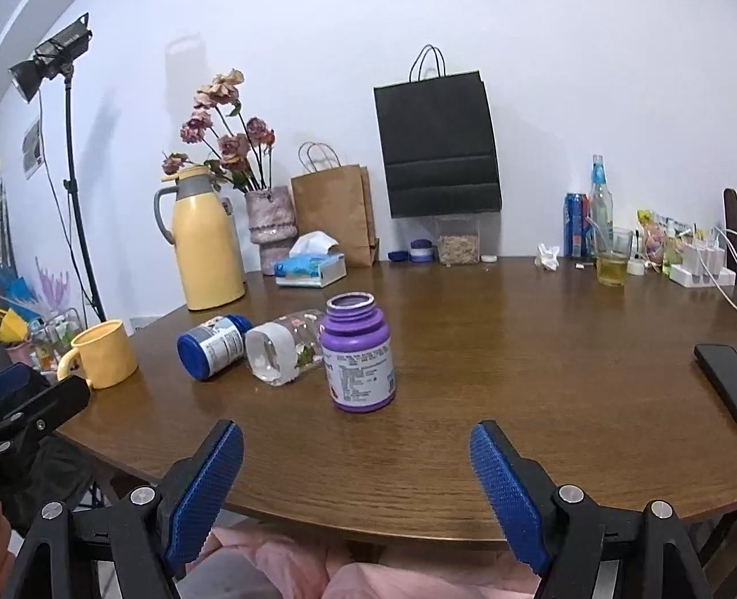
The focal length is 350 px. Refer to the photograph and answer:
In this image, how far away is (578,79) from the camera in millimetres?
639

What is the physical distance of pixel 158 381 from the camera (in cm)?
40.5

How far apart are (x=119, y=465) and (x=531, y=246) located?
0.93 metres

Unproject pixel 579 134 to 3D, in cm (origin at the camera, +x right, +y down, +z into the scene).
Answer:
(52.6, -42.2, 69.2)

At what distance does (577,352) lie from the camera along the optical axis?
0.35 m

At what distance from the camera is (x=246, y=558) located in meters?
0.31

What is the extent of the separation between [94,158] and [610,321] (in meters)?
1.79

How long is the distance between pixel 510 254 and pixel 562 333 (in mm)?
486

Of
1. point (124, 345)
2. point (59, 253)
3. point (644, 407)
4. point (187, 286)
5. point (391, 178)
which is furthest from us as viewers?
point (59, 253)

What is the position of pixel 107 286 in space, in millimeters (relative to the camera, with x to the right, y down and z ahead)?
(-1195, -83, 1293)

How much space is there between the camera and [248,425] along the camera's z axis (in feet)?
0.99

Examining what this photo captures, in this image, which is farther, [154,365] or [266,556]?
[154,365]

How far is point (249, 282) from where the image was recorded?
88.2cm

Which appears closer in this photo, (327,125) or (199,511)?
(199,511)

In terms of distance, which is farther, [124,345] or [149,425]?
[124,345]

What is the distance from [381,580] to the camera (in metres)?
0.26

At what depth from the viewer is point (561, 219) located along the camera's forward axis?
78.0cm

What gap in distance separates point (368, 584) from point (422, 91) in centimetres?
84.6

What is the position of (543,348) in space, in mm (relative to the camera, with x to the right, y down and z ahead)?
(207, 54, 375)

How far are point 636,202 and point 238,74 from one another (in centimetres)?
99.9

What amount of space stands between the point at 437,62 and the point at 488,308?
64.3cm

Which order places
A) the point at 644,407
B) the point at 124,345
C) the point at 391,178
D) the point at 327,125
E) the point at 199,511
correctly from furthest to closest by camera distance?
the point at 327,125 > the point at 391,178 > the point at 124,345 > the point at 644,407 > the point at 199,511

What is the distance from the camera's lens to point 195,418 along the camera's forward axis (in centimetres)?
31.9
